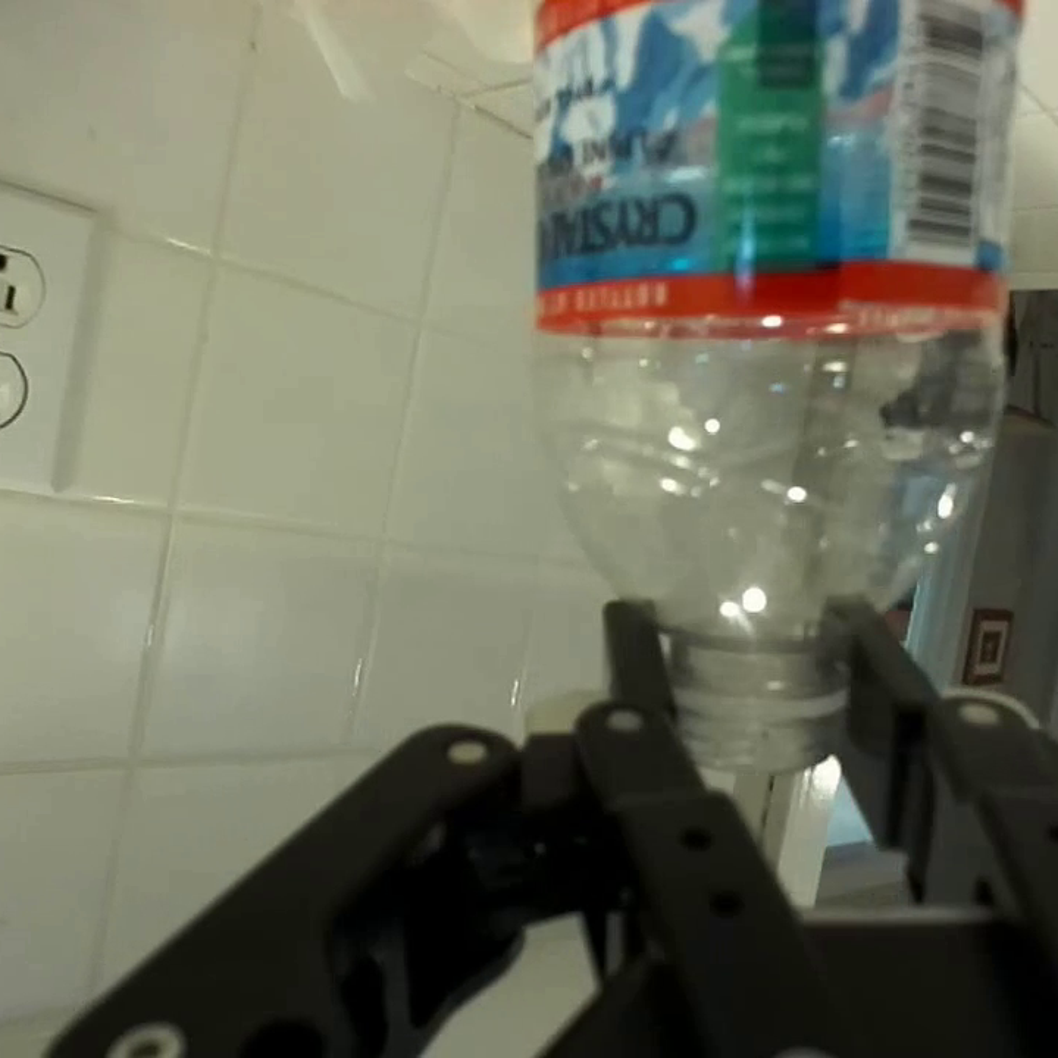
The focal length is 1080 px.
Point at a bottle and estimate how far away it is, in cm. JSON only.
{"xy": [770, 141], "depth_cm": 12.7}
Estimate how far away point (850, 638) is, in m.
0.152
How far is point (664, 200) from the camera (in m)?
0.132
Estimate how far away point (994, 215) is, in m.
0.136
